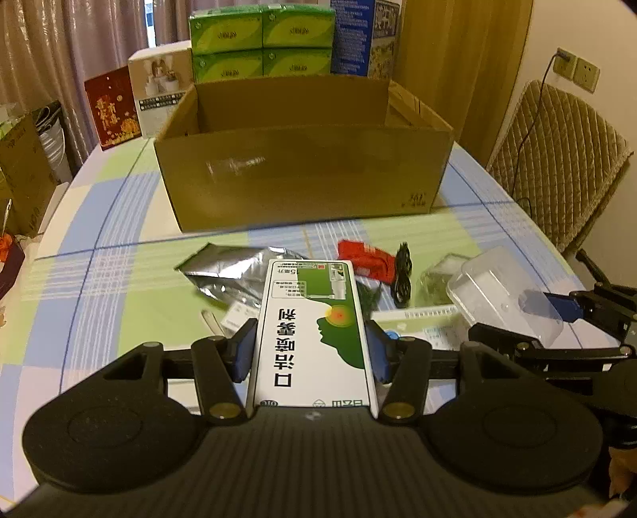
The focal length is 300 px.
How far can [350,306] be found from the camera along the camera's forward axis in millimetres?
141

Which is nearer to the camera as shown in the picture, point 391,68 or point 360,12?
point 360,12

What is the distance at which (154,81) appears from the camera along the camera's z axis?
44.6cm

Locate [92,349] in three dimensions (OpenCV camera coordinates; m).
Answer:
(-0.229, 0.100, 0.234)

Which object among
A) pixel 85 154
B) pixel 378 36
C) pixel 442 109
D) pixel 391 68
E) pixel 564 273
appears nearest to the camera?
pixel 564 273

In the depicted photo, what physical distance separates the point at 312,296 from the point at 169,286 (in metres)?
0.220

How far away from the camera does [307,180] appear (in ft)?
1.065

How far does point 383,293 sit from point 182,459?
28.3 centimetres

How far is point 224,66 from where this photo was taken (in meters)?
0.468

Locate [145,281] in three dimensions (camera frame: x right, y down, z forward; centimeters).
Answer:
(-19.0, 3.2, 30.0)

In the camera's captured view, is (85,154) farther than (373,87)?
Yes

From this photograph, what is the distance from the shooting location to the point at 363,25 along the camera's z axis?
1.461 feet

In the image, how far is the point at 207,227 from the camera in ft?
1.159

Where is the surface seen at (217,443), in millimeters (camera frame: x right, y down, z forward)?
(-19, 38, 49)

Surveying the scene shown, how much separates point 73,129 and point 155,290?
151.8 cm

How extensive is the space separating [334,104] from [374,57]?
0.625ft

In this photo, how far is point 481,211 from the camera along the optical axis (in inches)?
16.39

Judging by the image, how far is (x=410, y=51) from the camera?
633 mm

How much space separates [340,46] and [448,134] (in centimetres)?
35.4

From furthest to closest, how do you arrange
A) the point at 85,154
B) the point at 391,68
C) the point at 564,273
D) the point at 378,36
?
the point at 85,154 → the point at 391,68 → the point at 378,36 → the point at 564,273

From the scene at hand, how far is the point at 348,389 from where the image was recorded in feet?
0.322

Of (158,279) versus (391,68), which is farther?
(391,68)

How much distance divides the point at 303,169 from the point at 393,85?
0.879ft
